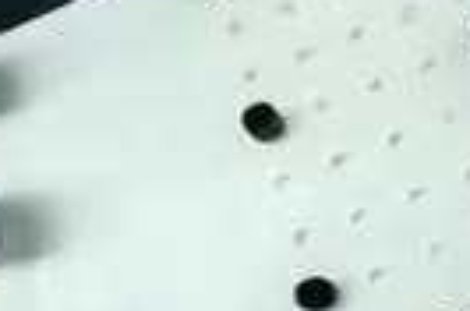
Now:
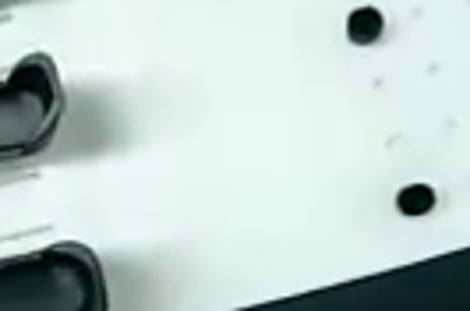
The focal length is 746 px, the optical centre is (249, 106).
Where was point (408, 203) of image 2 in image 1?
[307, 297]
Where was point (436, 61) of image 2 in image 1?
[340, 151]
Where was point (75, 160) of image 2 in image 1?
[15, 266]
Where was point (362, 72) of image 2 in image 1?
[265, 169]
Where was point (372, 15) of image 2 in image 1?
[267, 110]
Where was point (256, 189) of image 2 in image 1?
[167, 288]
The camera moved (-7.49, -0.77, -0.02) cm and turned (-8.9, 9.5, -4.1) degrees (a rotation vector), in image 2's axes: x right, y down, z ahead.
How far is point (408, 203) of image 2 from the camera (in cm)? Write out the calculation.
Match in image 1: (307, 297)
Lens distortion: too large to triangulate
Depth by eye ≈ 23.9 cm
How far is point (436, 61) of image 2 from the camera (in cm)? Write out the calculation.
Match in image 1: (340, 151)
Lens distortion: too large to triangulate
Depth by eye ≈ 25.0 cm
